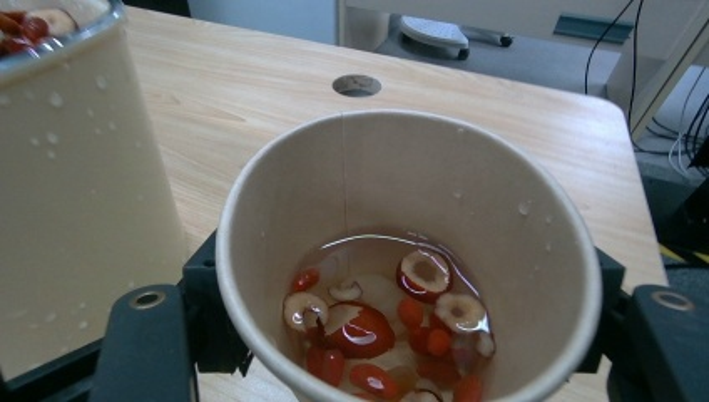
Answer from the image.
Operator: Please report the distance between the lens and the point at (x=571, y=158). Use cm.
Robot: About 29.0 cm.
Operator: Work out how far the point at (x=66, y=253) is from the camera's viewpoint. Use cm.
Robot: About 12.3 cm.
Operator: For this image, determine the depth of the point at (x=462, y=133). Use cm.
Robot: About 9.5 cm.
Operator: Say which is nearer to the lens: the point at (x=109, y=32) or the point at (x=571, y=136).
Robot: The point at (x=109, y=32).
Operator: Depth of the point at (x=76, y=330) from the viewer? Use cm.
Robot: About 13.8 cm.
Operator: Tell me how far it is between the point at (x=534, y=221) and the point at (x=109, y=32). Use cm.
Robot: About 13.8 cm.
